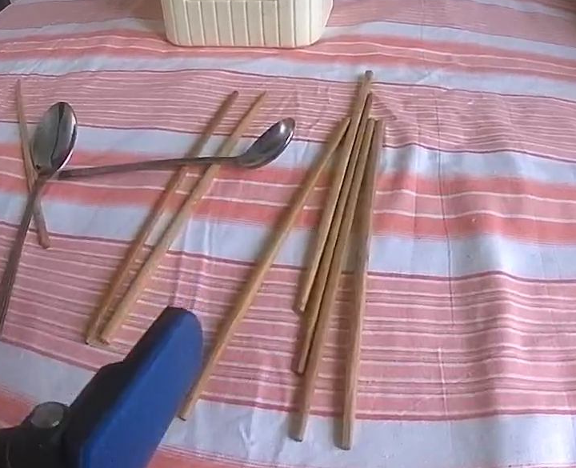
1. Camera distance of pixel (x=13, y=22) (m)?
about 0.551 meters
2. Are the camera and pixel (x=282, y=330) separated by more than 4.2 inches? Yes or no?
yes
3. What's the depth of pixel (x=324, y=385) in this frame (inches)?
about 8.7 inches
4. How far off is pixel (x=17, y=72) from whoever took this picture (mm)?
about 451 millimeters
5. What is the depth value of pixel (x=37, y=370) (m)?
about 0.230 meters
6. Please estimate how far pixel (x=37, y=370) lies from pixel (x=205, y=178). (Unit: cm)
about 16.0 centimeters
